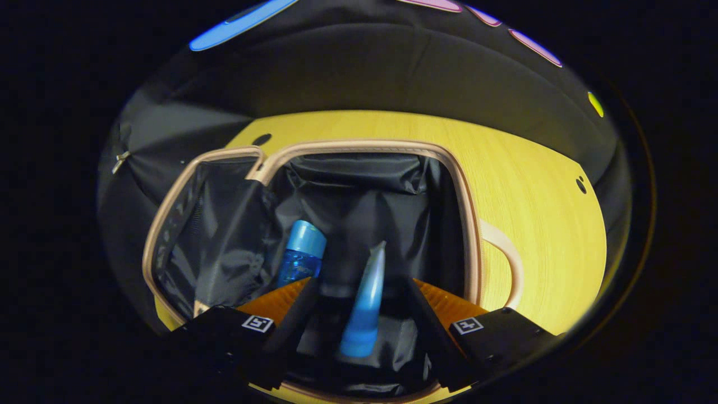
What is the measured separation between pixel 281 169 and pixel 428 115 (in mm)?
352

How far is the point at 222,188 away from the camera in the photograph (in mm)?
198

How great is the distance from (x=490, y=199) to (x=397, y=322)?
0.236 metres

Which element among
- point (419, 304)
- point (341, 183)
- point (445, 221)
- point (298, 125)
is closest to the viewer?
point (419, 304)

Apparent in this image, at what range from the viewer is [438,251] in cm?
17.3

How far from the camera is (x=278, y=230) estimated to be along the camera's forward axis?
0.202 meters

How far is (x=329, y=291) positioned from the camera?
175 mm

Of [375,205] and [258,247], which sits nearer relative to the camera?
[258,247]

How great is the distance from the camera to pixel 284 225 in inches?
8.12

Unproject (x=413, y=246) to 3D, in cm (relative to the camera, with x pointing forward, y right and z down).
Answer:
(18.9, 5.9, 5.0)

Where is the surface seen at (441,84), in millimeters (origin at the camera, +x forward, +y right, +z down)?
(248, 162, -274)

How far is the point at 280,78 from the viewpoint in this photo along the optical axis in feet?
0.888

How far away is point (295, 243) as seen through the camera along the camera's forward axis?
6.70 inches

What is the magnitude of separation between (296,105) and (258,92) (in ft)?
0.384

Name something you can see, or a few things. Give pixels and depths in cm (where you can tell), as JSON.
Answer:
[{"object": "suitcase", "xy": [471, 224], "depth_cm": 12.8}, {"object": "blue squeeze tube", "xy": [364, 308], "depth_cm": 11.3}, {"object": "pale wooden table", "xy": [538, 185]}, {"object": "blue bottle", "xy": [300, 255], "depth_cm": 16.7}]

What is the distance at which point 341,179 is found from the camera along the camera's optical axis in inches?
8.72

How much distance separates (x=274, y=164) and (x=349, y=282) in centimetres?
17.8

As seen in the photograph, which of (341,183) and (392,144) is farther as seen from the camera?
(341,183)
